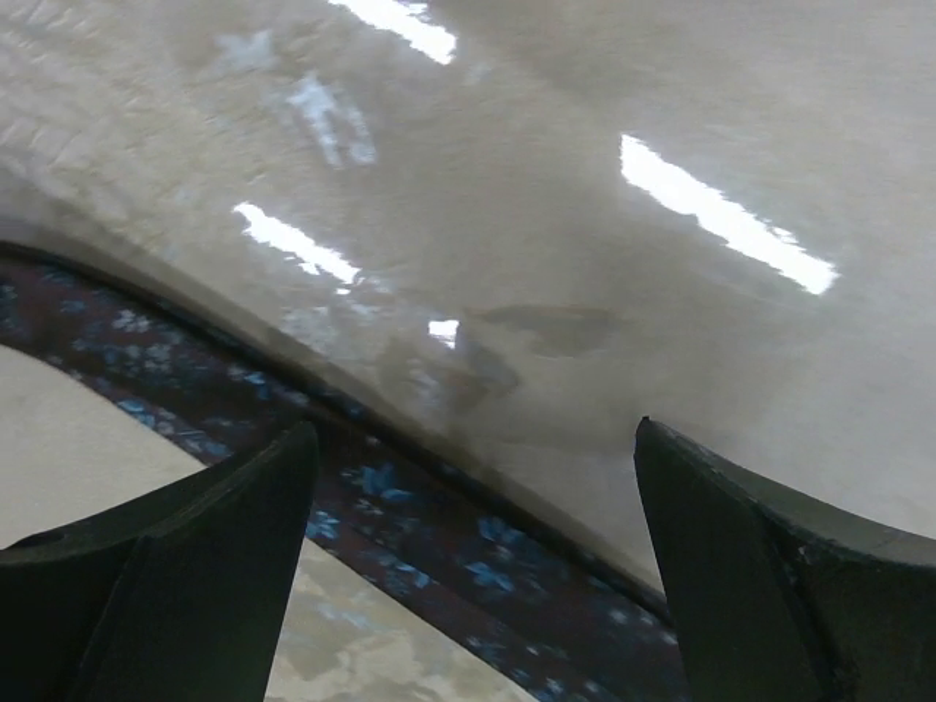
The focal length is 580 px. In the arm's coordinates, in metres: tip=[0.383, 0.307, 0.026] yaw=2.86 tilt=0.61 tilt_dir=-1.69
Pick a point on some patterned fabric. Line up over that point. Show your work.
Patterned fabric: at (544, 613)
Where the gripper would land: (478, 415)
Error right in the image: about 0.020 m
Error up in the image: about -0.058 m
Image right, in the arm's axes = (cos(yaw), sin(yaw)) = (cos(2.86), sin(2.86)) = (-0.961, 0.278)
Image up, in the arm's axes = (-sin(yaw), cos(yaw)) = (-0.278, -0.961)
Move = error right * image right + error up * image up = 0.020 * (-0.961, 0.278) + (-0.058) * (-0.278, -0.961) = (-0.003, 0.061) m
Target = tip + move = (0.383, 0.307) + (-0.003, 0.061) = (0.380, 0.368) m
Distance to move = sqrt((-0.003)^2 + 0.061^2) = 0.061 m
Lined up already (within 0.02 m)? 0.061 >= 0.02, so no
